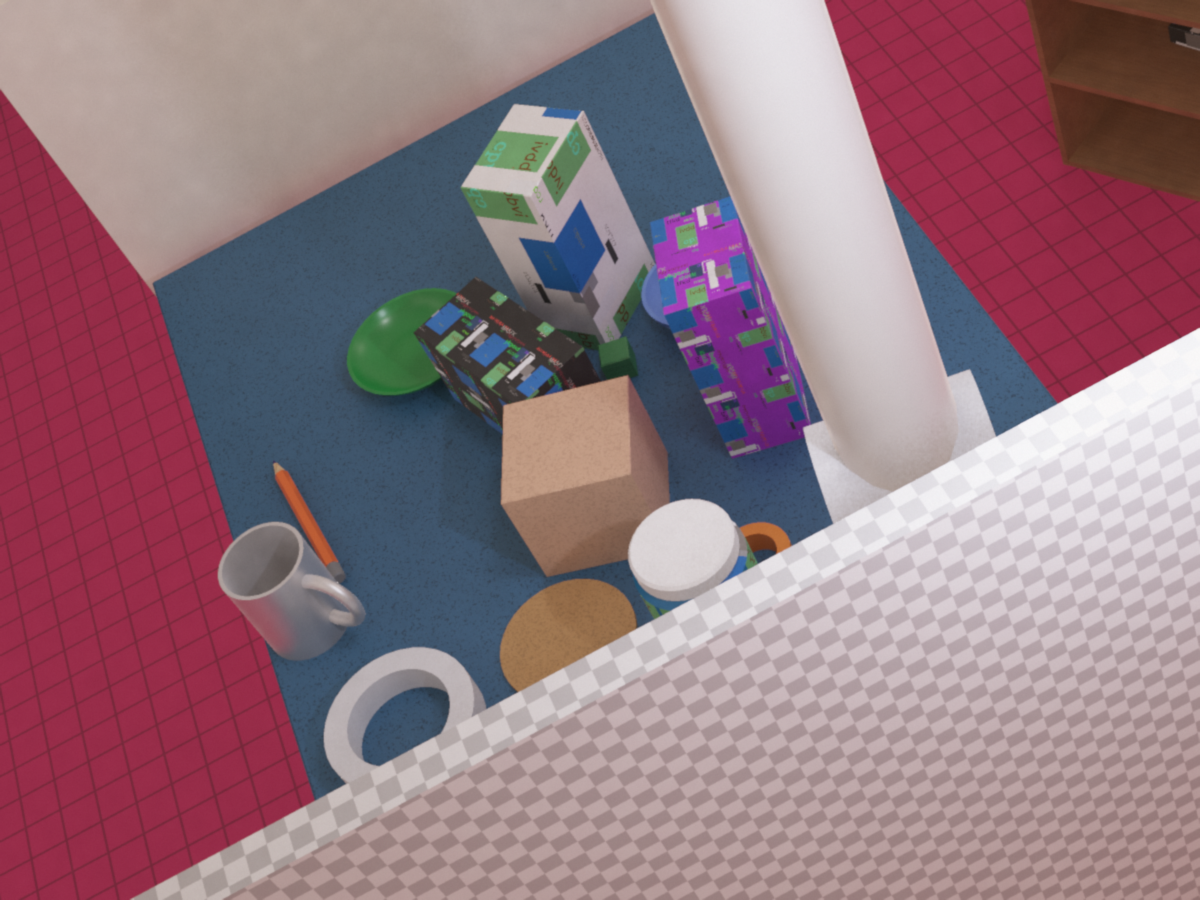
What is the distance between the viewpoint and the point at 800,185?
931 millimetres

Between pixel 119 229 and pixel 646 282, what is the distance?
52.0 centimetres

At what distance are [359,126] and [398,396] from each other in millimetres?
319

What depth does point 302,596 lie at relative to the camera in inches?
56.00

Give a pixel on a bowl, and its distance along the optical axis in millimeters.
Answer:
(394, 345), 1632 millimeters

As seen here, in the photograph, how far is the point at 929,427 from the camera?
3.559 feet

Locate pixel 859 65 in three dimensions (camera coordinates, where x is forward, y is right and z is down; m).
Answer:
(2.934, 0.376, -0.557)

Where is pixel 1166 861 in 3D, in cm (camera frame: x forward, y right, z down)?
(97.6, 27.3, 19.9)

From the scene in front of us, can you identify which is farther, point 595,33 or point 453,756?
point 595,33

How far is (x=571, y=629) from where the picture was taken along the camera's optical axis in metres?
1.394

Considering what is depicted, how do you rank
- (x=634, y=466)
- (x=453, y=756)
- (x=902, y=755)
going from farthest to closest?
(x=634, y=466) → (x=902, y=755) → (x=453, y=756)

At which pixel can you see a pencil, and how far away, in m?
(308, 523), 1.533 m

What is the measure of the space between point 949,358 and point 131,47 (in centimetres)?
72.8

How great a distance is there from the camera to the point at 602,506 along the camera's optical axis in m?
1.373

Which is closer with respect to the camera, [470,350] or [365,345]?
[470,350]

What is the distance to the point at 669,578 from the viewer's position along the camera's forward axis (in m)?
1.229

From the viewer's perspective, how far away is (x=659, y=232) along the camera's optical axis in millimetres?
1377

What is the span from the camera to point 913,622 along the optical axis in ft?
2.546

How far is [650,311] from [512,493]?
0.743 feet
